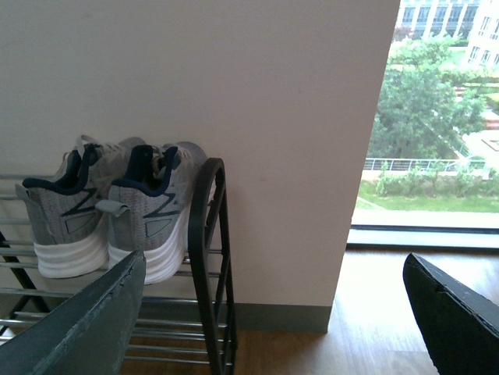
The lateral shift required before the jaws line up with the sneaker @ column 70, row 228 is one hundred ninety-one millimetres to the left.
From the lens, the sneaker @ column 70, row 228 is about three hundred fourteen millimetres away.
